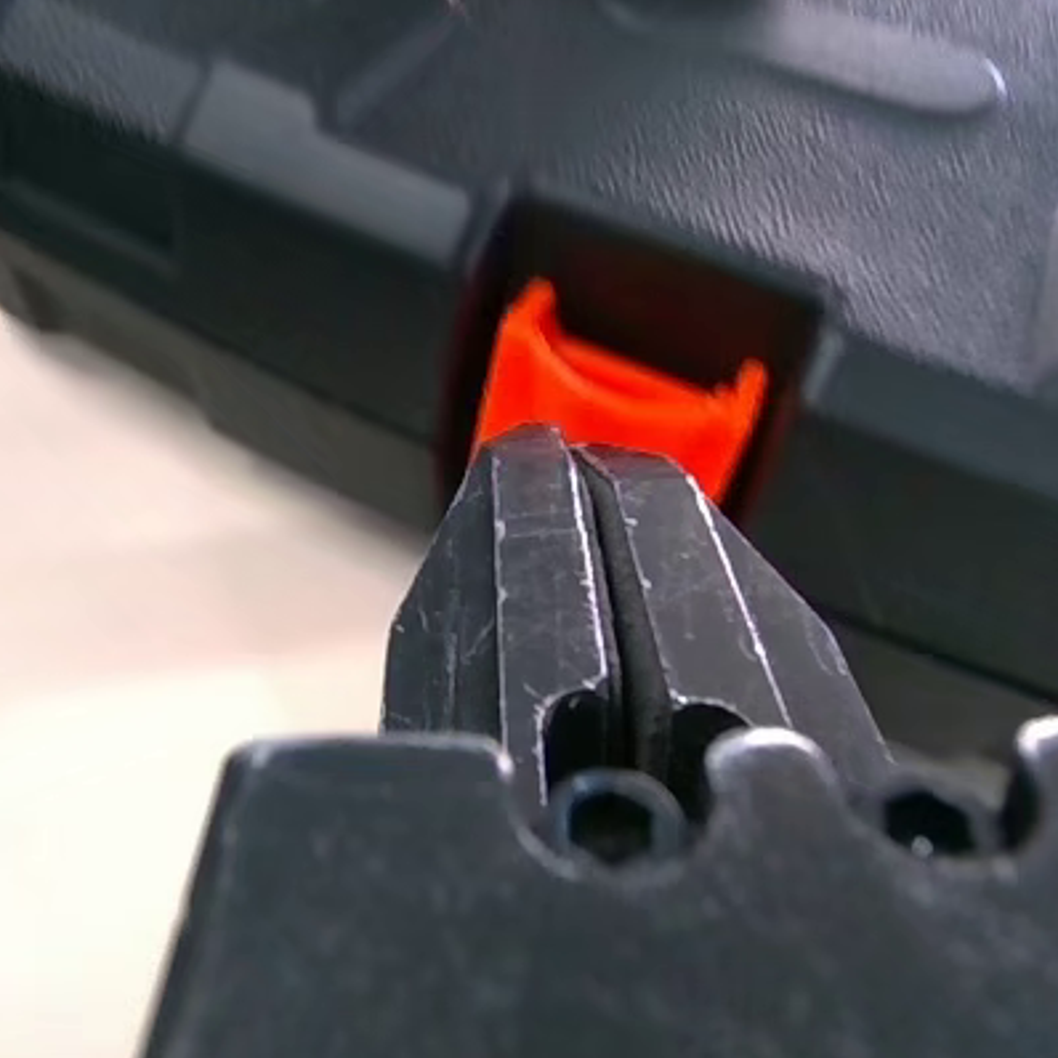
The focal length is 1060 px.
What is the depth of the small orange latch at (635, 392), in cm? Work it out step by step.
True size: about 3.3 cm
Edge pixels: (492, 359), (756, 420)
Apparent size = sqrt((756 - 492)^2 + (420 - 359)^2) = 271 px
Distance = focal length * true size / apparent size = 1060 * 3.3 / 271 = 12.9 cm
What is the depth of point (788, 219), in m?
0.127
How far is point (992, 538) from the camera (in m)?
0.119
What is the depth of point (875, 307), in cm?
12.0
